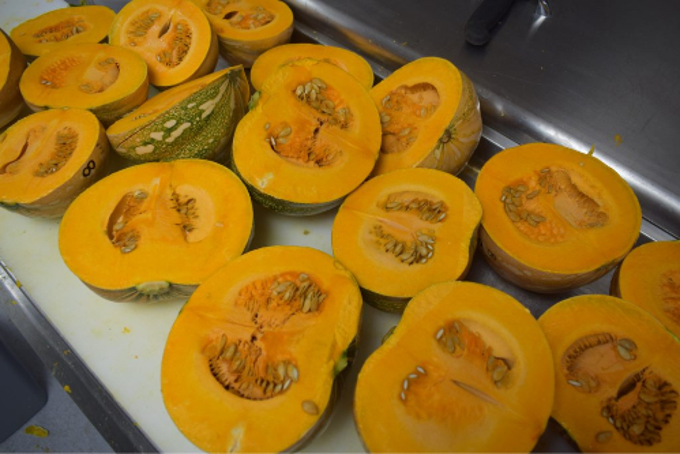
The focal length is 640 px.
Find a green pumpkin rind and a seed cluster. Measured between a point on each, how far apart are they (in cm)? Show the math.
Green pumpkin rind: pixel (191, 124), depth ~ 63.1 cm
Seed cluster: pixel (248, 370), depth ~ 50.7 cm
Difference in the image plane ~ 22.7 cm
Depth difference = 63.1 - 50.7 = 12.4 cm
Total distance = sqrt(difference in the image plane**2 + depth difference**2) = sqrt(22.7**2 + 12.4**2) = 25.9 cm
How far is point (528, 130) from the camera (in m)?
0.708
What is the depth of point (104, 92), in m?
0.681
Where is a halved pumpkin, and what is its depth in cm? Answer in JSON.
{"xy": [262, 351], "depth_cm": 51.1}
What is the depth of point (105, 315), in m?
0.620
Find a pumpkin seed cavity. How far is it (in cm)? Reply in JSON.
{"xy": [559, 199], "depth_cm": 60.2}
